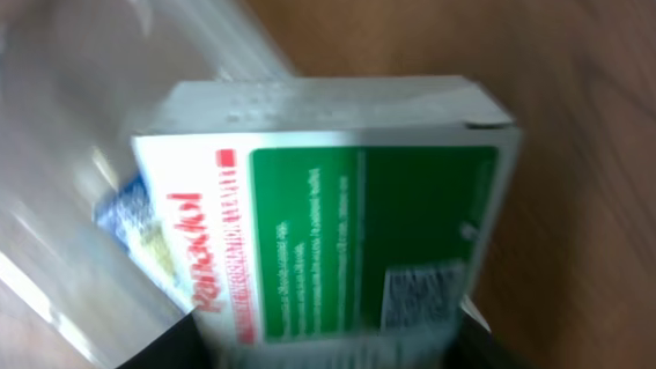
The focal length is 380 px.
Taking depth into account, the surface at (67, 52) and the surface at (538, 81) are 337 millimetres apart.
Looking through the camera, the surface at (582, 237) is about 318 millimetres away.
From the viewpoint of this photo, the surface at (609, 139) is 321 millimetres away.
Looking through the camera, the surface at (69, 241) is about 228 millimetres away.
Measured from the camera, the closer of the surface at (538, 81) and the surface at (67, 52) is the surface at (67, 52).
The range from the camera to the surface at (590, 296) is 322 millimetres.
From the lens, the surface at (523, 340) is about 307 millimetres away.
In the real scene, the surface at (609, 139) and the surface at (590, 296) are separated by 137 millimetres, point to point.
